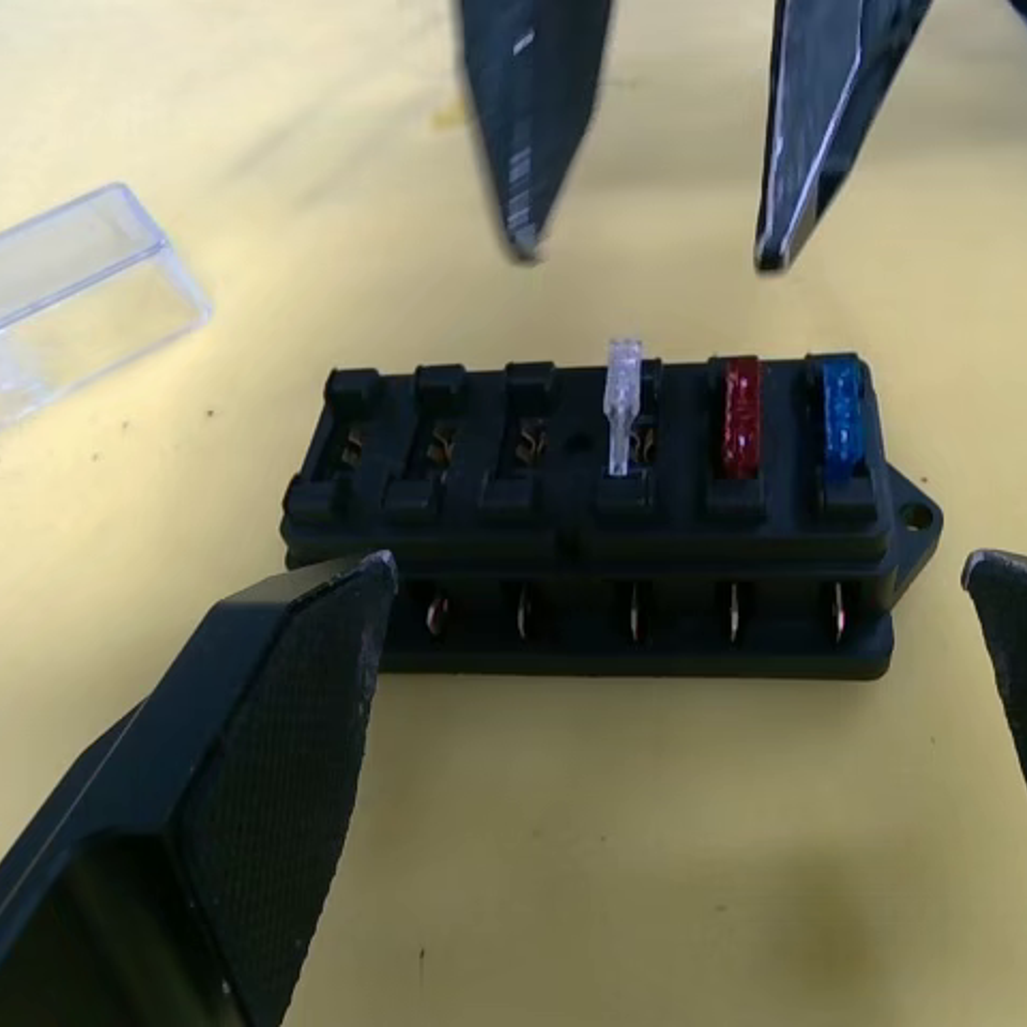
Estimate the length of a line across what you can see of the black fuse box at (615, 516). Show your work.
Actual span ~ 10.6 cm
Edge pixels: (285, 516), (940, 516)
Span in pixels = 940 - 285 = 655 px
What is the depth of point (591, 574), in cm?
12.7
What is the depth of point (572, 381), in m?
0.14
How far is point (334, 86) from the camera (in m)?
0.26
